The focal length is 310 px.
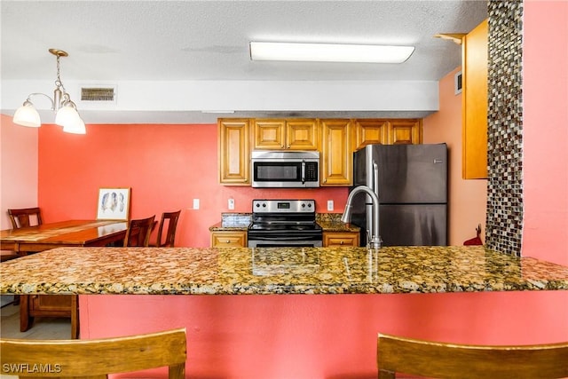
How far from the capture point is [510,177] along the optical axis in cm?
119

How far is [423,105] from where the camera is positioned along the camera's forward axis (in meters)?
3.09

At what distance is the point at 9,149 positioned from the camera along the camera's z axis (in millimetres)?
3580

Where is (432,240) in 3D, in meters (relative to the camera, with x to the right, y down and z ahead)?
(1.34, 0.46, 2.80)

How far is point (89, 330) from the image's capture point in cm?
110

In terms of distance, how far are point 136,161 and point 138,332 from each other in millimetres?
3225

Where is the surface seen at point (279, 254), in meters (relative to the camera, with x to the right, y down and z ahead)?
(-0.02, 0.26, 1.25)

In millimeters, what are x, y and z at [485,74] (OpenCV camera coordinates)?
(905, -519, 1395)

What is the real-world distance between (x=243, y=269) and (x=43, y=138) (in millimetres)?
4211

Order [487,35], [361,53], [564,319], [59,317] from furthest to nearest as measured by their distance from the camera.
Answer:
[59,317] → [361,53] → [487,35] → [564,319]

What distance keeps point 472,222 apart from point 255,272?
7.29 ft

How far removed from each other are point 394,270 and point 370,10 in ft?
5.39

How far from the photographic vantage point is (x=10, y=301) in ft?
11.3

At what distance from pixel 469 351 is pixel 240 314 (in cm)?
74

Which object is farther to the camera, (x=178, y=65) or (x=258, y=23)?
(x=178, y=65)

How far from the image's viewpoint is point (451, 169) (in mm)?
2807

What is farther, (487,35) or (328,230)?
(328,230)

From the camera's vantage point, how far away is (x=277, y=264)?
1.08m

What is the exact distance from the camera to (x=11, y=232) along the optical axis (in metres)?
3.02

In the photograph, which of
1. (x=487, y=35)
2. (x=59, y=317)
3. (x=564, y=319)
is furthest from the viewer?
(x=59, y=317)

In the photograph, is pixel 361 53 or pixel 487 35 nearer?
pixel 487 35

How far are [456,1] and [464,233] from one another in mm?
1748

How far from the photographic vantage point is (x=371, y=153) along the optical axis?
2799mm
